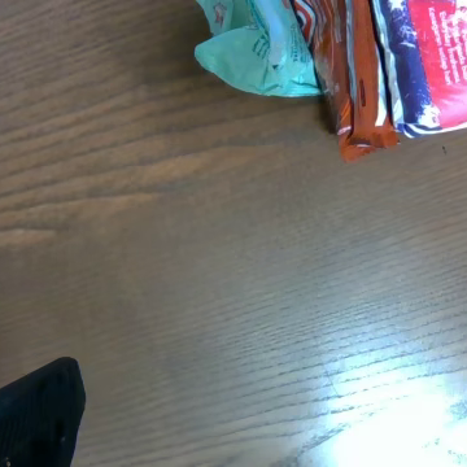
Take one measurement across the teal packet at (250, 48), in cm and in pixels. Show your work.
Actual size ≈ 6.4 cm
Edge pixels: (196, 48), (308, 48)
Size in pixels = 308 - 196 = 112 px
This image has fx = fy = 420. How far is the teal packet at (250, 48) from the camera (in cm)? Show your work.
Distance = focal length × actual size / size in pixels = 420 × 6.4 / 112 = 24.0 cm
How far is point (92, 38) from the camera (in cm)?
26.8
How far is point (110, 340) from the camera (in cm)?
28.0
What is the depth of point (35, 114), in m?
0.27
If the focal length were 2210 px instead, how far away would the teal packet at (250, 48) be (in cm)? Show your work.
Distance = focal length × actual size / size in pixels = 2210 × 6.4 / 112 = 126.3 cm
